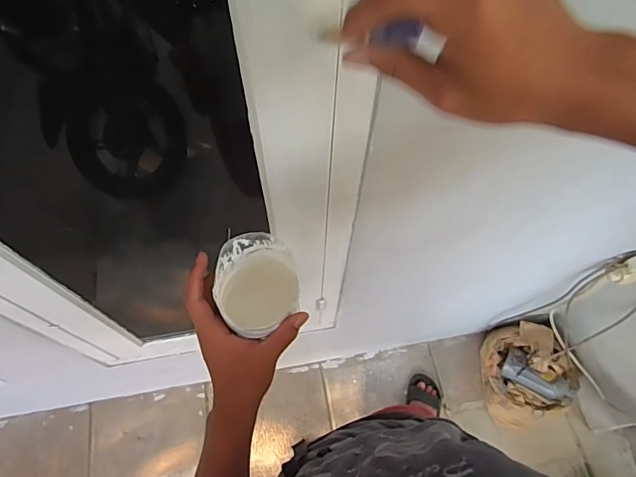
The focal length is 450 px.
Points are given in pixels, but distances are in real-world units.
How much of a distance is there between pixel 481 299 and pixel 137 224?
1480 mm

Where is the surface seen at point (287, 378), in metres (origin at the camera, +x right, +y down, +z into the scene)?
(-0.112, 0.510, 1.650)

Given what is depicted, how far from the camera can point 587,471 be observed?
1.543m

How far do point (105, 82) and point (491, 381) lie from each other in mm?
1782

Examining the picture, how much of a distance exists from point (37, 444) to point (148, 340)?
811mm

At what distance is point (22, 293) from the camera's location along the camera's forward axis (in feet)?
2.901

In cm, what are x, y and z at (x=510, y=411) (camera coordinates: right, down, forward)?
(66.3, 59.5, 155.6)

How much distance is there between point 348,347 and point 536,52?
155.3cm

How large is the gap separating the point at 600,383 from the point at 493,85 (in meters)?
1.570

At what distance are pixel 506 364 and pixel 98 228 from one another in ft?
5.614

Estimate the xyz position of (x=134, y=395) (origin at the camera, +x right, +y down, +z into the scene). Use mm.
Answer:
(-672, 576, 1663)

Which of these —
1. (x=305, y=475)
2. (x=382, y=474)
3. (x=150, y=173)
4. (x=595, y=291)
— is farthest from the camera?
(x=150, y=173)

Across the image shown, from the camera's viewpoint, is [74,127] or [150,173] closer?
[74,127]

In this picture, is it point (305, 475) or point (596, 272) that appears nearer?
point (305, 475)

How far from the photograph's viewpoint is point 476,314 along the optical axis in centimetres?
163.8

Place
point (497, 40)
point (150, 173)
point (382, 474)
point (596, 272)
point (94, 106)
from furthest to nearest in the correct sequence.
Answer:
point (150, 173), point (94, 106), point (596, 272), point (382, 474), point (497, 40)

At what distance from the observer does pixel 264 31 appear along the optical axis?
368mm

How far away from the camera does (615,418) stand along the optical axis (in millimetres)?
1433

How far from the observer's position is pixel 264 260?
47.5 cm

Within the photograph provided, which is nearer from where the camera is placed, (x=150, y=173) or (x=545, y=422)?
(x=545, y=422)

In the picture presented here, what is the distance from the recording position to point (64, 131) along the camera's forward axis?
5.427 feet

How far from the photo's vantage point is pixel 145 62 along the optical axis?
179.9 cm

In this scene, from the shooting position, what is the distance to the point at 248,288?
479 millimetres
